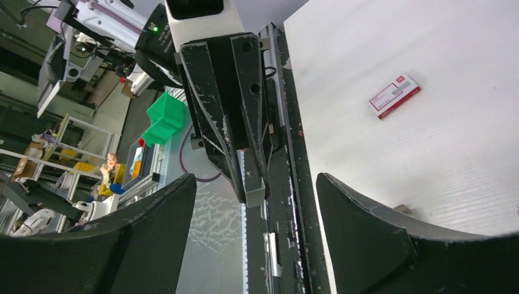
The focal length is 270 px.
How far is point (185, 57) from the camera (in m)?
0.193
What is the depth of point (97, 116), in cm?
472.9
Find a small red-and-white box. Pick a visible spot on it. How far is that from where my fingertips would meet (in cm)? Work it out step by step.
Where the fingertips would meet: at (255, 177), depth ≈ 15.0 cm
Small red-and-white box: at (403, 88), depth ≈ 38.4 cm
Forward = object depth − fingertip depth = 38.4 − 15.0 = 23.4 cm
Right of the fingertips ≈ 21.3 cm
Down from the fingertips ≈ -10.4 cm
Straight-line distance = √(forward² + right² + down²) = √(23.4² + 21.3² + (-10.4)²) = 33.3 cm
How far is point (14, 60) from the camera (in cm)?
423.4
